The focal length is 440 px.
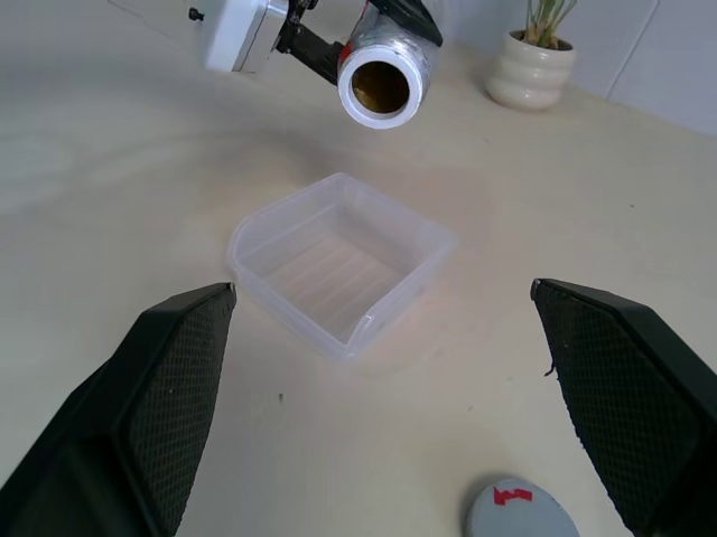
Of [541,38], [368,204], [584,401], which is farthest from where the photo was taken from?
[541,38]

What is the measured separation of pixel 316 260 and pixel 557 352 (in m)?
0.241

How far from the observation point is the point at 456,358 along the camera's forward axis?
0.271m

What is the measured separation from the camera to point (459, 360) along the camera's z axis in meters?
0.270

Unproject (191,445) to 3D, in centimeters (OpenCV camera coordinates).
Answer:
(-2.7, 3.1, 7.5)

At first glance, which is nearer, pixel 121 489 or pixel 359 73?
pixel 121 489

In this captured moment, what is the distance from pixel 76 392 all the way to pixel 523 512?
20.5 centimetres

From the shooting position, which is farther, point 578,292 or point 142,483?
point 578,292

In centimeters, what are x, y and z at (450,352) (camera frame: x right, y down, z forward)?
(6.2, 5.6, 27.4)

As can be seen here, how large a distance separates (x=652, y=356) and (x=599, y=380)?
13 millimetres

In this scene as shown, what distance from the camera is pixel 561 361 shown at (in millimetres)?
91

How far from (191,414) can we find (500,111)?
62.4cm

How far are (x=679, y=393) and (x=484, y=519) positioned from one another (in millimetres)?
167

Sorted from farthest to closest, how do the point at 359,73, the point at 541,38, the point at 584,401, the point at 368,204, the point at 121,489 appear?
the point at 541,38 > the point at 368,204 > the point at 359,73 > the point at 584,401 > the point at 121,489

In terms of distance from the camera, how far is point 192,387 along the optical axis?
0.250ft

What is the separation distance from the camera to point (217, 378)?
92 mm

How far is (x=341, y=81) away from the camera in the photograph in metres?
0.243

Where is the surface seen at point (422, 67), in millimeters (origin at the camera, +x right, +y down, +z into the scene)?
(41, -109, 246)

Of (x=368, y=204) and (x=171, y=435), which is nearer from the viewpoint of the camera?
(x=171, y=435)

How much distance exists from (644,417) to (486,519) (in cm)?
16.0

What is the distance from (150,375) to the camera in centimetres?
6.3

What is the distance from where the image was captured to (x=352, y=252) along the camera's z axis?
0.333 m

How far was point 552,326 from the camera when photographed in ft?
0.314
